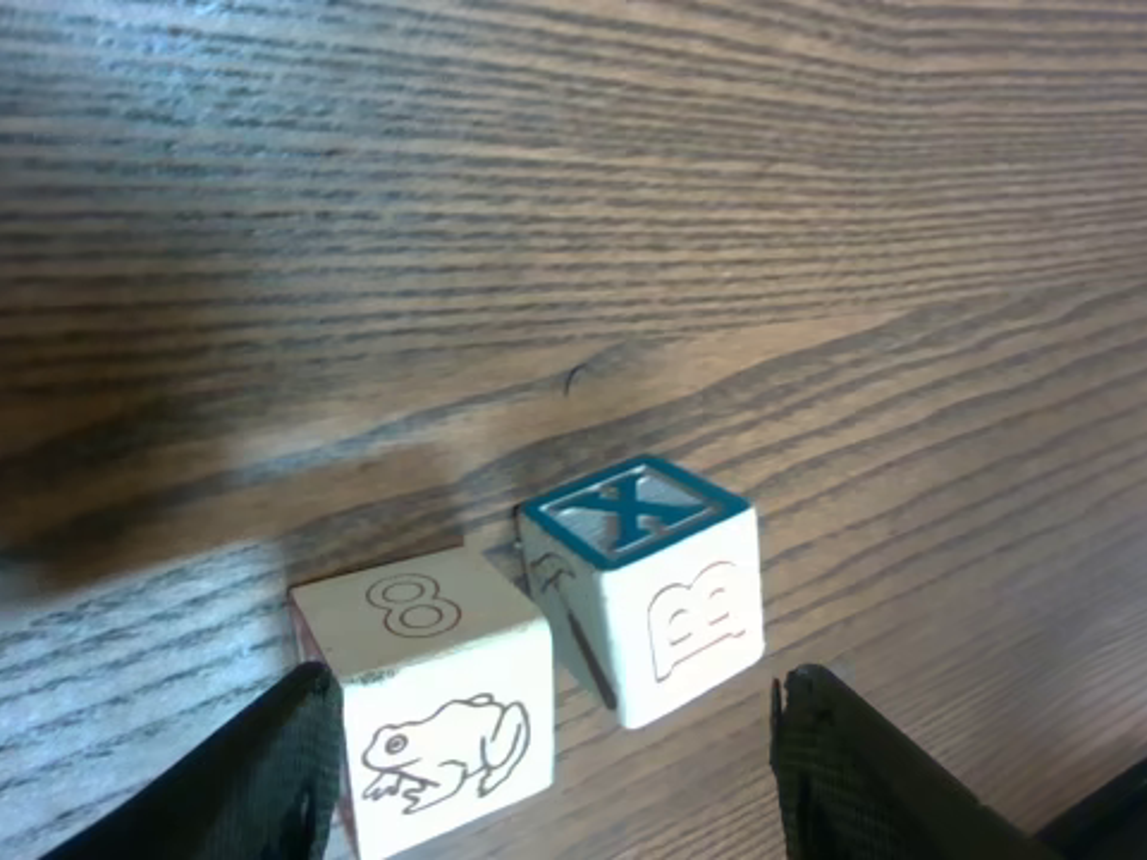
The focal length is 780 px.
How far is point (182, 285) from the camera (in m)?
0.102
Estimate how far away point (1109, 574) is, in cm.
26.2
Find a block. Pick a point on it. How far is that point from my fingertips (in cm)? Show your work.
Where the fingertips would meet: at (544, 707), depth ≈ 9.5 cm
Block: at (641, 560), depth ≈ 11.6 cm
Ahead = object depth − fingertip depth = 11.6 − 9.5 = 2.1 cm
Right of the fingertips ≈ 1.4 cm
Down from the fingertips ≈ -1.5 cm
Total distance = √(ahead² + right² + down²) = √(2.1² + 1.4² + (-1.5)²) = 2.9 cm
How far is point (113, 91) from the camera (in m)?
0.093
